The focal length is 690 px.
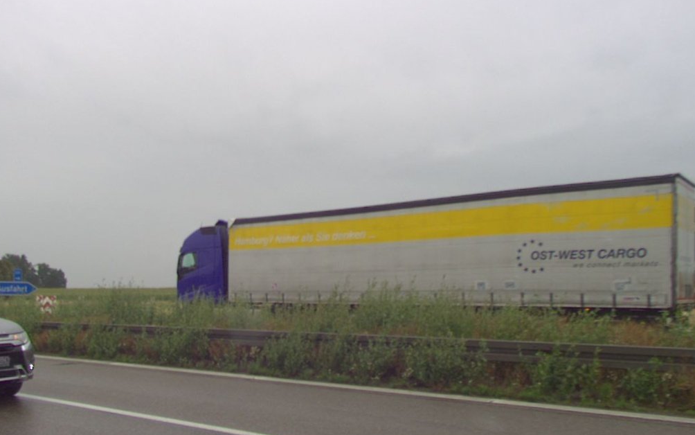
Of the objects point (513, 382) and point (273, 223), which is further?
point (273, 223)

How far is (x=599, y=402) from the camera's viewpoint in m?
9.10

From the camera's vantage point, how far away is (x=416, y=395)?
996 cm

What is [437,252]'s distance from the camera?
1966 cm

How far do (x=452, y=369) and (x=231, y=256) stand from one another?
14.5 m

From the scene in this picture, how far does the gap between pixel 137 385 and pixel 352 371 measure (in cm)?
348

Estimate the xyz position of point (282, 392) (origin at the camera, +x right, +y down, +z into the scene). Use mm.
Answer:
(-941, 2441, 9780)

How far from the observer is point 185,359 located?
1337cm

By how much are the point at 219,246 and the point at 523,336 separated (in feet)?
50.5

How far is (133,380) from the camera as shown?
11.0 m

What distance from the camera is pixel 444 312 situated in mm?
10980

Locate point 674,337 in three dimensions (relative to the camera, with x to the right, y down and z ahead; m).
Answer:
(4.34, 1.60, 9.99)

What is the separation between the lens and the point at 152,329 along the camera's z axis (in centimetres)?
1432

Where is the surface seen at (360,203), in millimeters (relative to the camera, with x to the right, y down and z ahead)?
(345, -387, 20707)

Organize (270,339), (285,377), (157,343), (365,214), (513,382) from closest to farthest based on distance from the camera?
(513,382)
(285,377)
(270,339)
(157,343)
(365,214)

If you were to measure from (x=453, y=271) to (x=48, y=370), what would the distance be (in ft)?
36.3

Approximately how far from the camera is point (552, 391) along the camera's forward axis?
969 cm

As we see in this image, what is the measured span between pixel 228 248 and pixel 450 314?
14234mm

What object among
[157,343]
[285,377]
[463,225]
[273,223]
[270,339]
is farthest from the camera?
[273,223]

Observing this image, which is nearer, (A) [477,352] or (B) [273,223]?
(A) [477,352]

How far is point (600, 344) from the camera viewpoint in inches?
375

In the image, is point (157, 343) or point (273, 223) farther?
point (273, 223)

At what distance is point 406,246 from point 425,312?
8.53 meters
